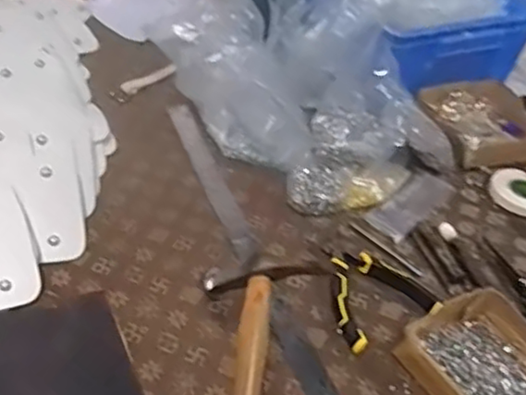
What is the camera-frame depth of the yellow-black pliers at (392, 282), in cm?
66.0
